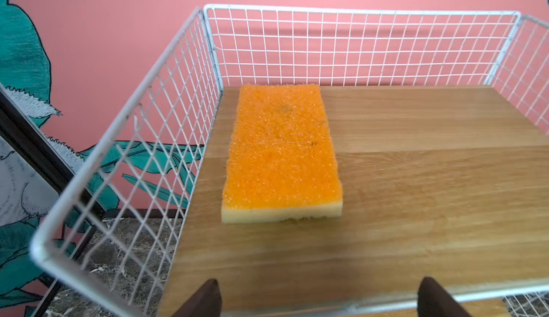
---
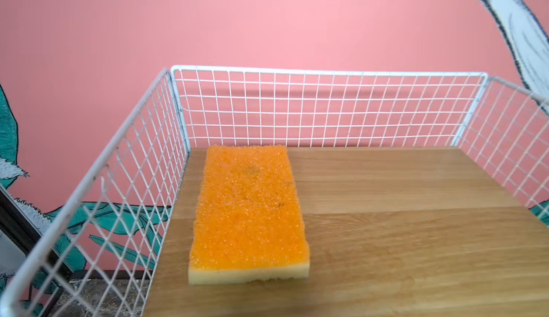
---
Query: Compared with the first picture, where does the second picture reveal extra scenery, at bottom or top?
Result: top
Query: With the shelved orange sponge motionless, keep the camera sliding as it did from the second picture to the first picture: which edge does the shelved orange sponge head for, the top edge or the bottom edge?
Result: the top edge
